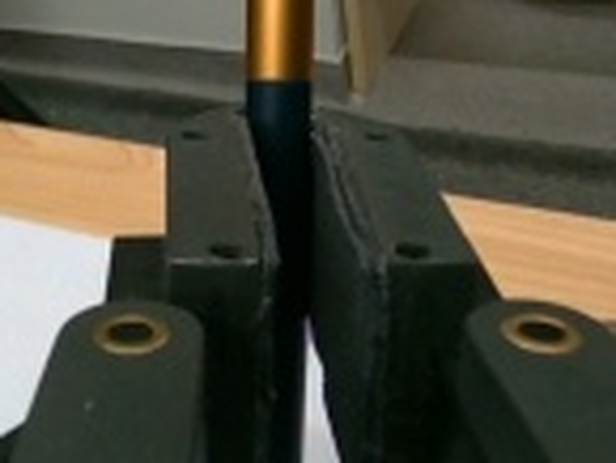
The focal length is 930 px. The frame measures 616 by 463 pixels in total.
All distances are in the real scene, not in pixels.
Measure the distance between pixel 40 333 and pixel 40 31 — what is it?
1.502 metres

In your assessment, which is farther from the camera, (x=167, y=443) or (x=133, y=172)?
(x=133, y=172)

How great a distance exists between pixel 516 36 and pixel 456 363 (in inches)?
69.34

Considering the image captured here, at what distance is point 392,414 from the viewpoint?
0.266 feet

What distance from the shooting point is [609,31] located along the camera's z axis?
5.674 ft

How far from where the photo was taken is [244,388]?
8.0 cm

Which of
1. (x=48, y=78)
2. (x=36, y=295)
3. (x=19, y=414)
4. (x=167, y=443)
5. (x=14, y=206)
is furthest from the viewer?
(x=48, y=78)

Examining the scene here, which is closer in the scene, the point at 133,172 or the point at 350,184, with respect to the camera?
the point at 350,184

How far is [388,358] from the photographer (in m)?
0.079

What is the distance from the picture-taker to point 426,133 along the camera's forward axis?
155.3 centimetres

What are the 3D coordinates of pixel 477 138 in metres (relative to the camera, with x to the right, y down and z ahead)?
(0.270, -0.154, 1.526)

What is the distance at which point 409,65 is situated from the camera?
5.626 ft

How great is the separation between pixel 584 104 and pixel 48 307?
1.323 m

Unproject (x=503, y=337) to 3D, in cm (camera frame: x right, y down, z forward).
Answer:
(1.4, 0.8, 7.3)

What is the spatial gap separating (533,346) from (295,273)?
3.1 centimetres

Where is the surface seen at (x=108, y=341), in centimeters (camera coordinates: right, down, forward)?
(-1.5, 0.8, 6.9)

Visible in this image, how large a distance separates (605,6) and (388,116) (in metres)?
0.529

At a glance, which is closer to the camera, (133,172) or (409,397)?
(409,397)

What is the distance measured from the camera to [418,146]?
1.537 m

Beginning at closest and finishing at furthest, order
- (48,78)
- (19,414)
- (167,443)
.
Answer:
(167,443)
(19,414)
(48,78)

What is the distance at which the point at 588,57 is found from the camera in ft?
5.478

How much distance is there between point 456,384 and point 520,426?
0.011 meters

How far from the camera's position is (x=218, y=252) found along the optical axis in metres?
0.078
